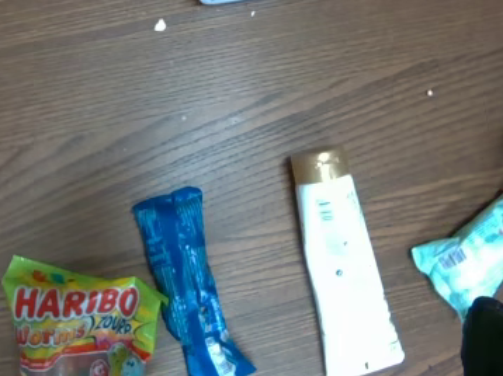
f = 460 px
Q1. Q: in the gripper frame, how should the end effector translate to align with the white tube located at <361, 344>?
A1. right 0.13 m, down 0.26 m

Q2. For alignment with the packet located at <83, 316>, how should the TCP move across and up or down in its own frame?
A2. left 0.10 m, down 0.20 m

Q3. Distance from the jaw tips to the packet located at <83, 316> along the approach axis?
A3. 0.20 m

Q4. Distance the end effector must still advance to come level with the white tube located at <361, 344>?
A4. 0.23 m

